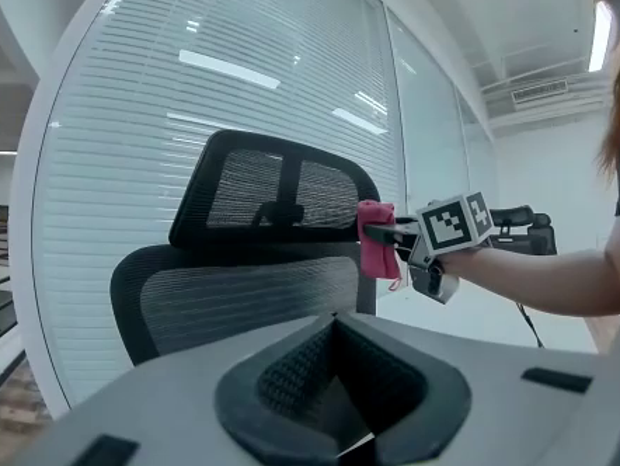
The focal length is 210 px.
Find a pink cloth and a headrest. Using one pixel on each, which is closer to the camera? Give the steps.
Pink cloth: pixel (378, 258), depth ≈ 36.3 cm
Headrest: pixel (257, 188), depth ≈ 30.5 cm
Comparison: 30.5 < 36.3
Closer: headrest
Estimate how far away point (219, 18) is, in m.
0.426
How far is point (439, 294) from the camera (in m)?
0.284
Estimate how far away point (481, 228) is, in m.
0.229
